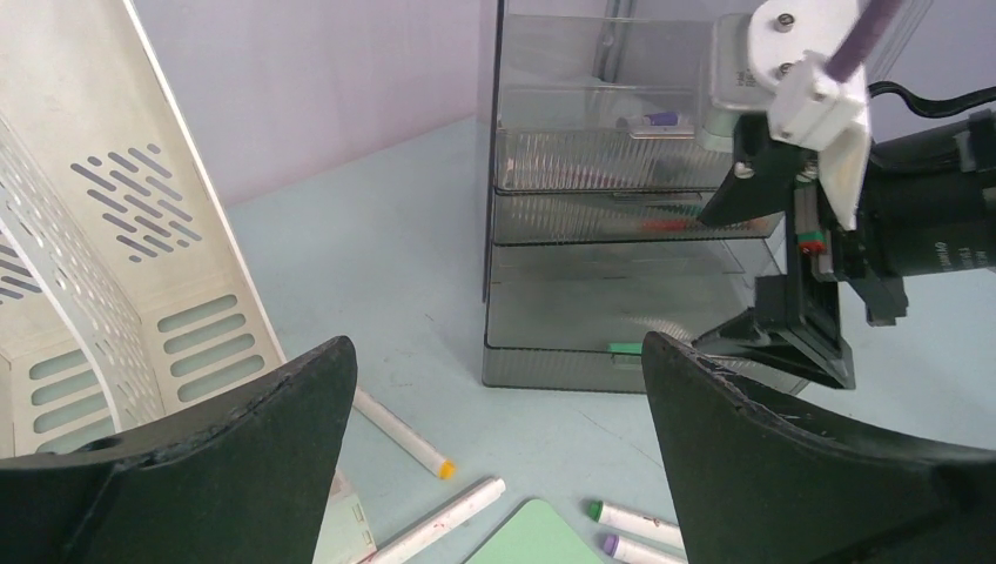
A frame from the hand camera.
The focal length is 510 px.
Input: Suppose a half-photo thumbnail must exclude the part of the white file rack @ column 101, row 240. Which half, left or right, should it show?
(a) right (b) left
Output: (a)
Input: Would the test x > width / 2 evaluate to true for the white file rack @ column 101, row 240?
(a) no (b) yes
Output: (a)
